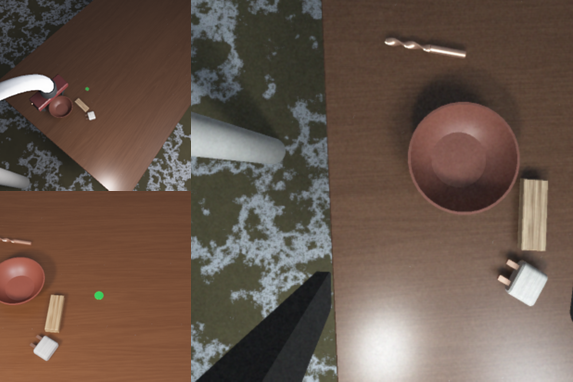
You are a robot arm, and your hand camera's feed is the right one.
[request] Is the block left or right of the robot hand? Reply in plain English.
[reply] From the hand's current position, the block is to the right.
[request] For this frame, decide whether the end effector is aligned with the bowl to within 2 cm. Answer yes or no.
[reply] No.
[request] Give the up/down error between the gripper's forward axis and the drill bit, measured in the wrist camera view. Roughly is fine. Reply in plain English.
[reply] In the eye-in-hand camera, the up/down gap between the gripper's aim and the drill bit is 14 cm up.
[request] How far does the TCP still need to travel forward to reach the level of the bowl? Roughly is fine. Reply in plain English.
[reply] Counting only the direction the gripper points, the bowl is ahead of the jaw tips by 29 cm.
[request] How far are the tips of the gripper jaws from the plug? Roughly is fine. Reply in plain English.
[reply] The distance separating the plug from the fingertips is 31 cm.
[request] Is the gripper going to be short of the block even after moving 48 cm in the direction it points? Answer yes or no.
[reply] No.
